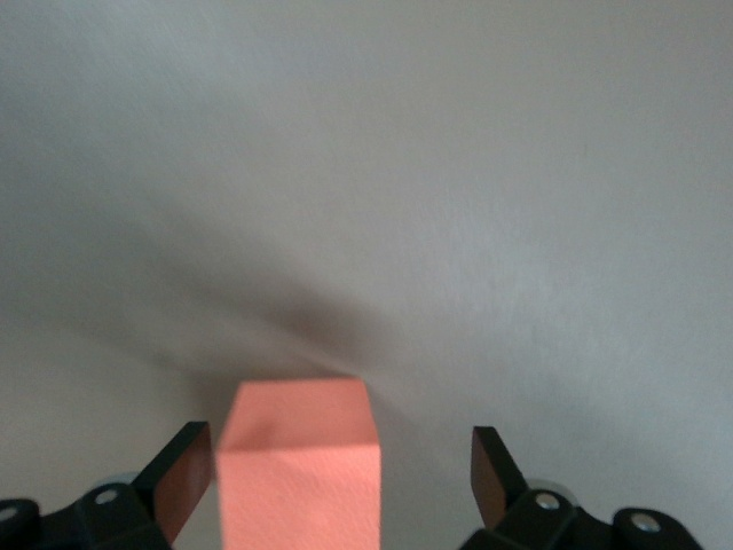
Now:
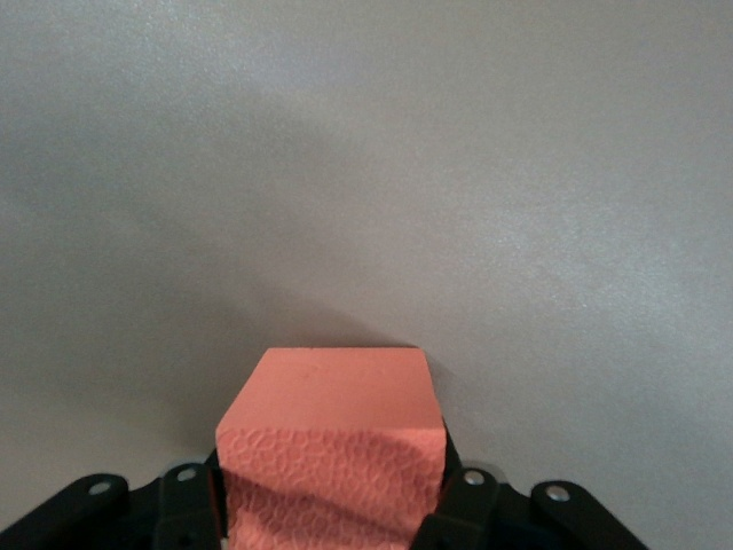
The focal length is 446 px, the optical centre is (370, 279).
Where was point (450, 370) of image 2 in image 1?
[382, 434]
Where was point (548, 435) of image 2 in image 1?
[450, 482]
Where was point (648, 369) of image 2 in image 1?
[522, 436]
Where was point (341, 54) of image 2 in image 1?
[317, 205]
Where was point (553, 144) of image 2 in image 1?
[465, 279]
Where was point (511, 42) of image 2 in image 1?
[440, 207]
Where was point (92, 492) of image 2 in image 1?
on the gripper
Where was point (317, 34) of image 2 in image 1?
[300, 189]
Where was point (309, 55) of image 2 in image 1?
[293, 203]
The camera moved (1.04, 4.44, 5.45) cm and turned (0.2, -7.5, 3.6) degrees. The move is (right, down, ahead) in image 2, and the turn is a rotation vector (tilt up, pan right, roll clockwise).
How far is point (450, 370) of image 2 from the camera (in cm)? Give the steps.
Same point in image 1: (382, 434)
Lens distortion: small
Corrected for the turn = (382, 434) rotated by (-0.2, 7.5, -3.6) degrees = (451, 435)
Parallax in y = 435 - 370 = 65 px
Pixels from centre = 435 - 279 = 156 px
Depth = (focal length * move down - pixels from centre * move ahead) / parallax = (446 * 4.44 - 156 * 5.45) / 65 = (1980.24 - 850.2) / 65 = 1130.04 / 65 = 17.4 cm
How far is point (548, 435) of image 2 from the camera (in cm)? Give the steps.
Same point in image 1: (450, 482)
Lens distortion: small
Corrected for the turn = (450, 482) rotated by (-0.2, 7.5, -3.6) degrees = (526, 484)
Parallax in y = 484 - 435 = 49 px
Pixels from centre = 484 - 279 = 205 px
Depth = (focal length * move down - pixels from centre * move ahead) / parallax = (446 * 4.44 - 205 * 5.45) / 49 = (1980.24 - 1117.25) / 49 = 862.99 / 49 = 17.6 cm
